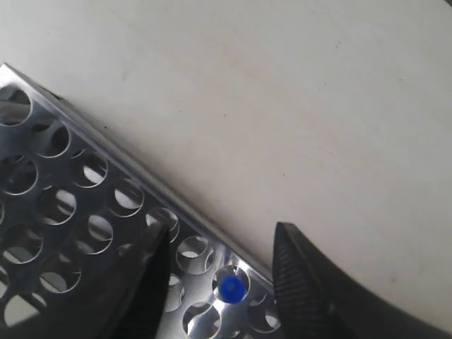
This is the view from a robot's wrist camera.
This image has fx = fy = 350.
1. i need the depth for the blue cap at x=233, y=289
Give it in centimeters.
approximately 16.4 centimeters
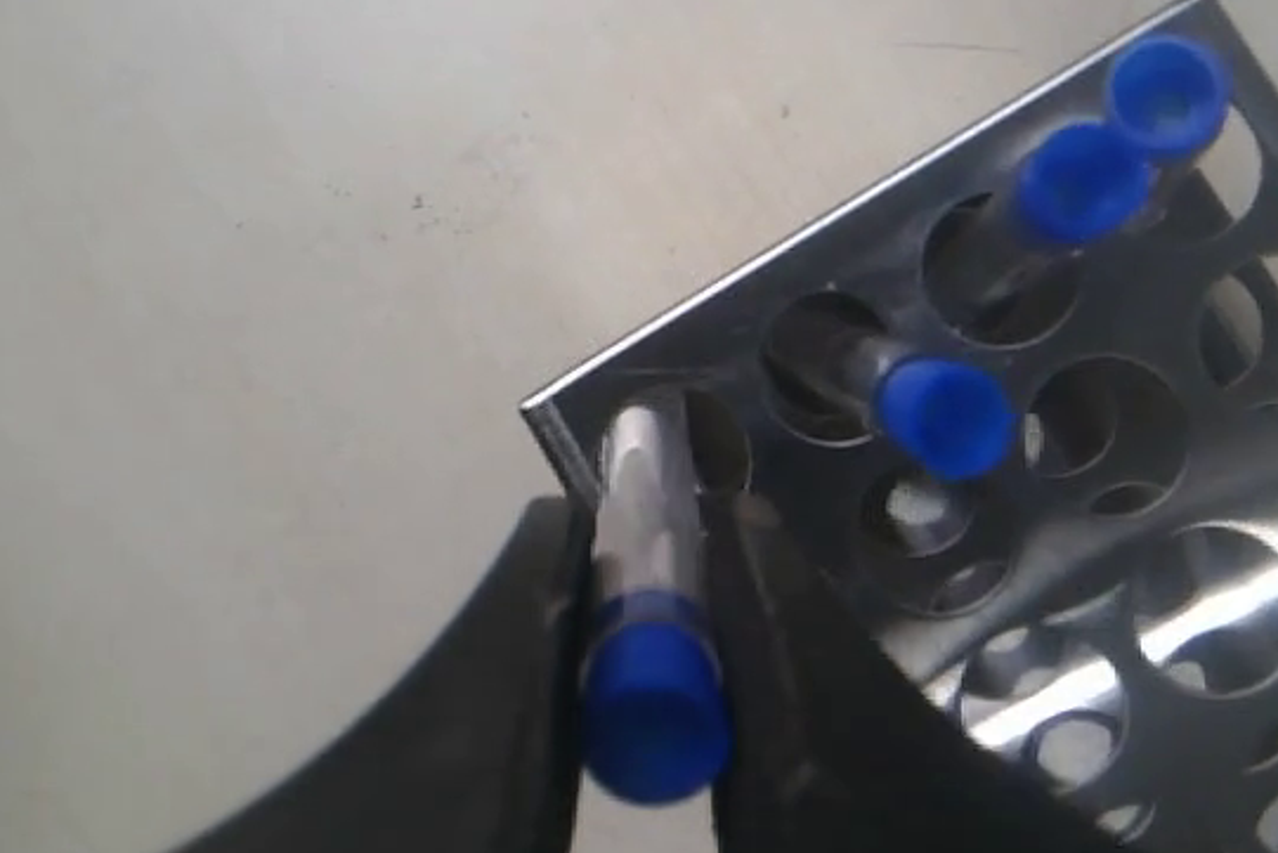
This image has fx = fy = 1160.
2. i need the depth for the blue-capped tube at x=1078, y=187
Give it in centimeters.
approximately 12.6 centimeters
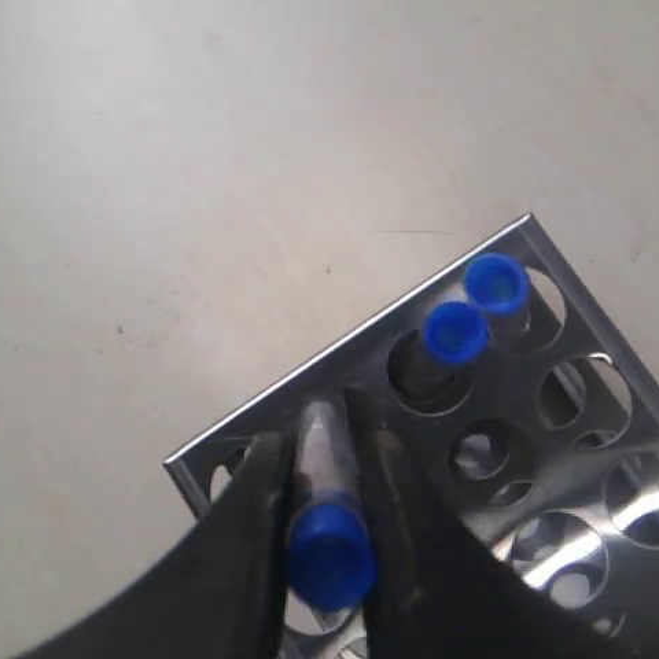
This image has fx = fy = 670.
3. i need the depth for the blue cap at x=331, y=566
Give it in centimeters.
approximately 9.3 centimeters
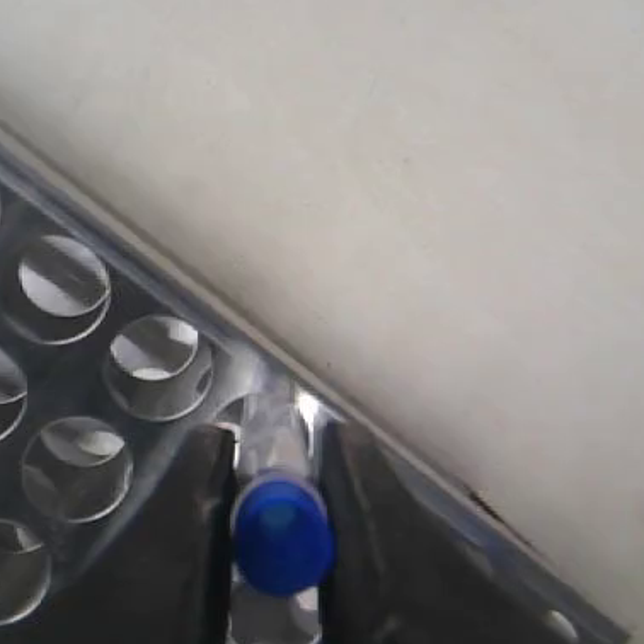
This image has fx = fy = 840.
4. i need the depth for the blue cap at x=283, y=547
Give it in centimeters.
approximately 9.6 centimeters
